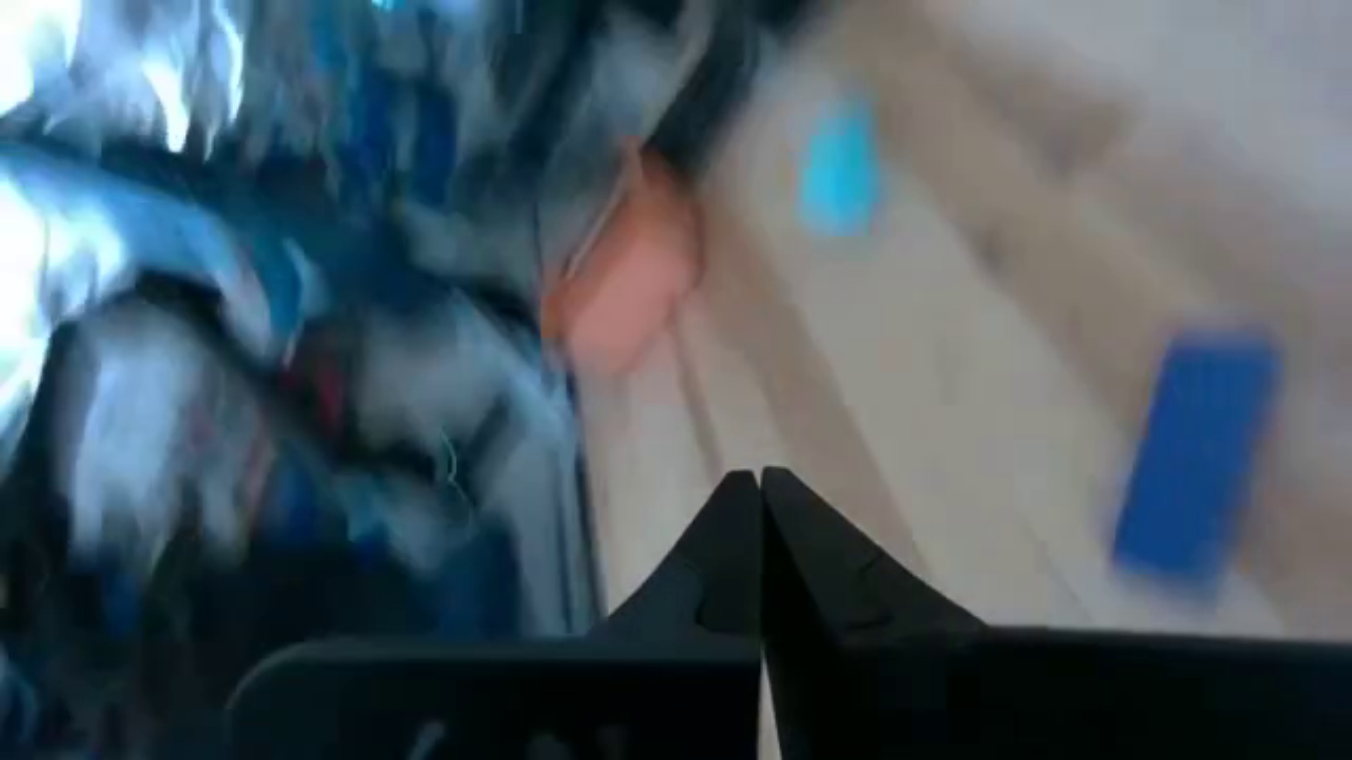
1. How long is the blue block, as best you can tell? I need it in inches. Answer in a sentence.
In the real world, the longest dimension of the blue block is about 2.9 inches.
